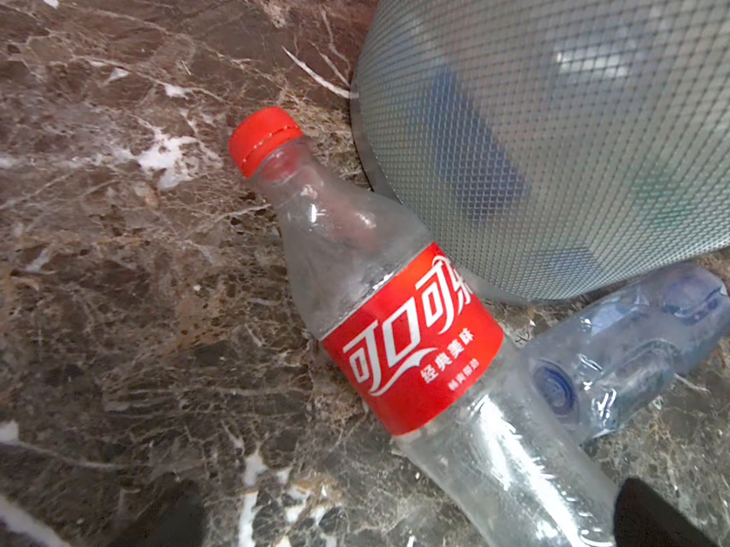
Q: Does the TCP fall short of the bin located at (x=661, y=95) after 1.9 in along its heading? Return a boolean.
A: true
Q: Distance of the red-label bottle located at (x=412, y=341) from the lens? Tell me briefly.
A: Depth: 5.9 in.
Q: Could you tell me how far to the left or right the bin located at (x=661, y=95) is from the fingers? Tell me briefly.
A: It comes to 3.1 in right.
